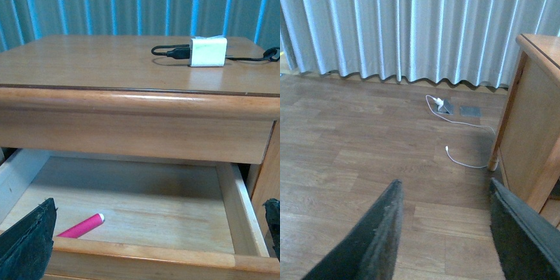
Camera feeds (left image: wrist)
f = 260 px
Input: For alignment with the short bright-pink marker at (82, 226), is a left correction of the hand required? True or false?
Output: True.
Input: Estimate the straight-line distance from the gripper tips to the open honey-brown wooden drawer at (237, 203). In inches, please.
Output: 10.9
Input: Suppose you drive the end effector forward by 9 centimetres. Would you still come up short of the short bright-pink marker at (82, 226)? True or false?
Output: True.
